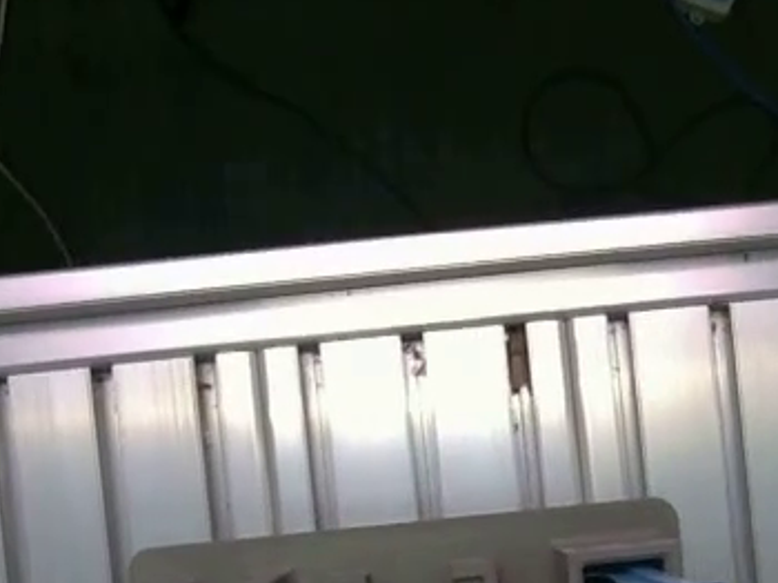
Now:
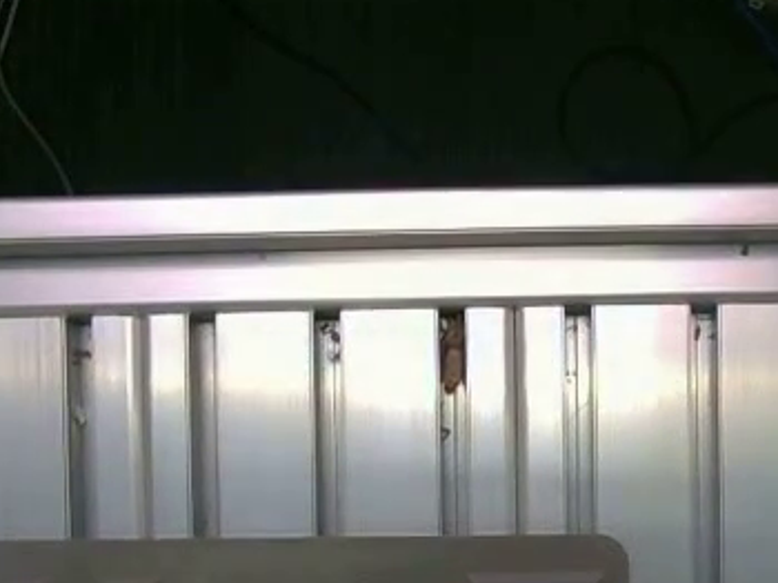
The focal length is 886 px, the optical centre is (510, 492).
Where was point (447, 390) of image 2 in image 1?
[514, 391]
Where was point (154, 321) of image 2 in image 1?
[268, 354]
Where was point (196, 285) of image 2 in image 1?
[300, 322]
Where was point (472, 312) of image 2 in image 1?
[531, 325]
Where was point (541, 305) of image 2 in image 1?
[587, 315]
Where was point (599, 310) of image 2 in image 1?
[634, 315]
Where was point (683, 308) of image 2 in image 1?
[702, 308]
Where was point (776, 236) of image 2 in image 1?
[771, 244]
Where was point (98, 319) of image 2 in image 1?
[221, 356]
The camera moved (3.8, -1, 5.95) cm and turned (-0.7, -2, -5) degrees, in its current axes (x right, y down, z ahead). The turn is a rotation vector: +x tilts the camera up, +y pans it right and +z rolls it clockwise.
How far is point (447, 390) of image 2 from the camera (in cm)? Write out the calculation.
Same point in image 1: (514, 391)
Lens distortion: small
Corrected for the turn = (514, 391) rotated by (0.7, 2, 5) degrees = (554, 382)
Parallax in x = 554 - 447 = 107 px
Pixels from centre = 554 - 510 = 44 px
Depth = (focal length * move right - pixels from centre * move ahead) / parallax = (886 * 3.8 - 44 * 5.95) / 107 = (3366.8 - 261.8) / 107 = 3105 / 107 = 29.0 cm
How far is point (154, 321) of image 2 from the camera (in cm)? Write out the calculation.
Same point in image 1: (268, 354)
Lens distortion: small
Corrected for the turn = (268, 354) rotated by (0.7, 2, 5) degrees = (314, 325)
Parallax in x = 314 - 154 = 160 px
Pixels from centre = 314 - 510 = -196 px
Depth = (focal length * move right - pixels from centre * move ahead) / parallax = (886 * 3.8 - (-196) * 5.95) / 160 = (3366.8 - (-1166.2)) / 160 = 4533 / 160 = 28.3 cm
